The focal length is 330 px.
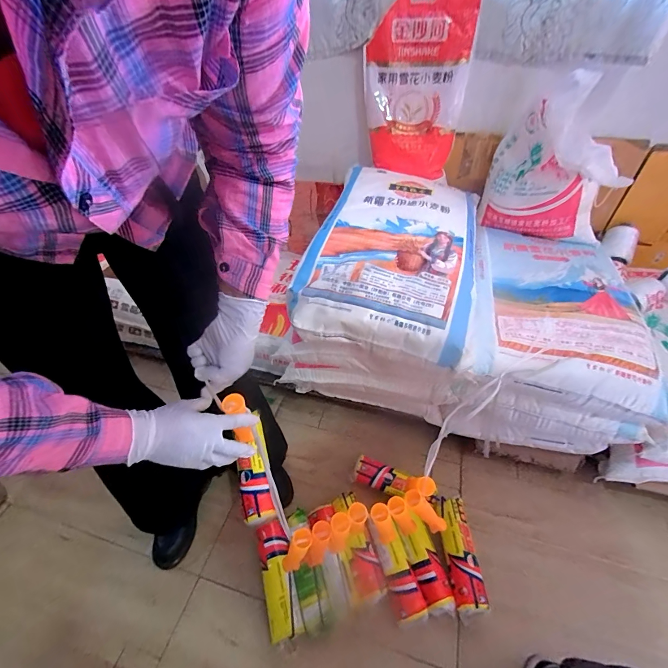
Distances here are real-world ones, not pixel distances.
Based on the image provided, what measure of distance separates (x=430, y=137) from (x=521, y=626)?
4.138 feet

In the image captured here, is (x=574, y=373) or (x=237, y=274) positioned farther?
(x=574, y=373)

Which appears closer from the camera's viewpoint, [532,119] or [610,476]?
[610,476]

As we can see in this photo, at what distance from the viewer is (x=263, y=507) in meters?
0.673

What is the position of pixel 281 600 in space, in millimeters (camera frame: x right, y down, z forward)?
(-111, 565, 709)

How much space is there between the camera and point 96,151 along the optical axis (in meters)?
0.229

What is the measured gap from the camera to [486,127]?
1.028 metres

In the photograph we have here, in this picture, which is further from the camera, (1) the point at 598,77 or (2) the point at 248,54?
(1) the point at 598,77

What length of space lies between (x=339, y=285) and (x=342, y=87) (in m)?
0.769

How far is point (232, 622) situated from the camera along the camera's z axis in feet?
2.434

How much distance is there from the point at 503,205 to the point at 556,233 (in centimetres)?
17.2

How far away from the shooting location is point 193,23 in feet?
0.624

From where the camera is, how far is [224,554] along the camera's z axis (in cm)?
82.9

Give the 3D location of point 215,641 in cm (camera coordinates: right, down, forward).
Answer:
(-25.2, 65.8, 71.6)

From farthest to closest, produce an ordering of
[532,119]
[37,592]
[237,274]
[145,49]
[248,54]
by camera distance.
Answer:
1. [532,119]
2. [37,592]
3. [237,274]
4. [248,54]
5. [145,49]

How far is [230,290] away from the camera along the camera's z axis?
427 mm

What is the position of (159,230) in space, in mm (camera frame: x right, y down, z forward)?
(-242, -144, 464)

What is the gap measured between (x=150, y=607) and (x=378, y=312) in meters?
0.828

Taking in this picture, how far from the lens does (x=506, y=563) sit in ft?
2.616

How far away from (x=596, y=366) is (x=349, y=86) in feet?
3.439

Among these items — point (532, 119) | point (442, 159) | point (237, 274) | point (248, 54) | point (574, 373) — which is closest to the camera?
point (248, 54)

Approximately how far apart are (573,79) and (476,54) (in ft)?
0.859

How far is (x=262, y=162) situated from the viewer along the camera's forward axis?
0.361m
